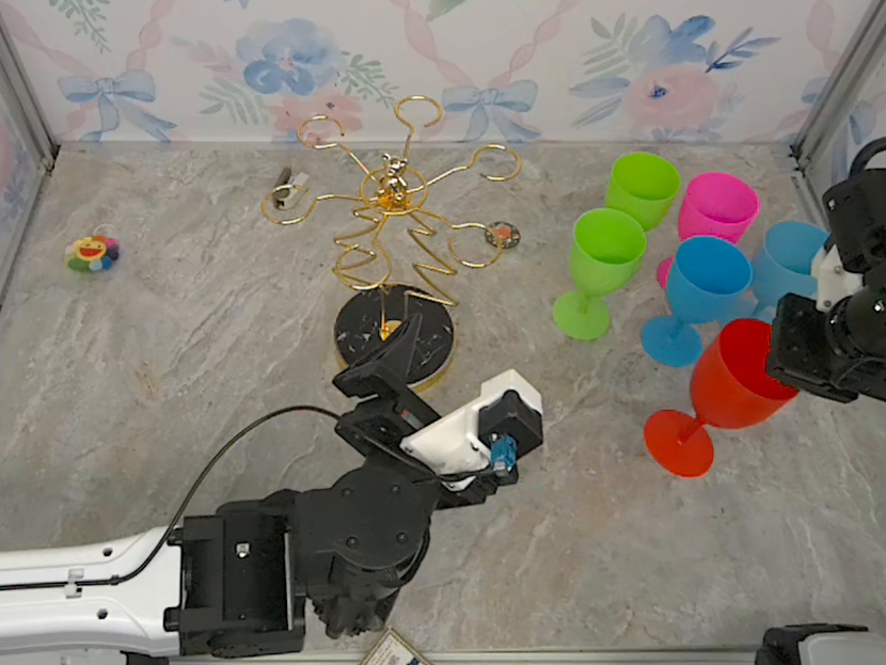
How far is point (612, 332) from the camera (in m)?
1.03
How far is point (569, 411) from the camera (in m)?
0.96
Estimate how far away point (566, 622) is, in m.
0.82
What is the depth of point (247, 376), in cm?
98.9
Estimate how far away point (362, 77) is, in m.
1.18
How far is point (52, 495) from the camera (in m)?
0.89
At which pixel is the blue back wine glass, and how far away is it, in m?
(710, 282), 0.886 m
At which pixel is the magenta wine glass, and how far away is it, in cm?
(713, 203), 100.2 cm
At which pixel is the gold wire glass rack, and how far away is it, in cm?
(409, 266), 86.9 cm
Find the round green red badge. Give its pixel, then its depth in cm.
(505, 237), 112.2 cm
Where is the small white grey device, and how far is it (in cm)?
(288, 180), 116.7 cm
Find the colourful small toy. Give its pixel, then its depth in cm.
(96, 252), 108.6 cm
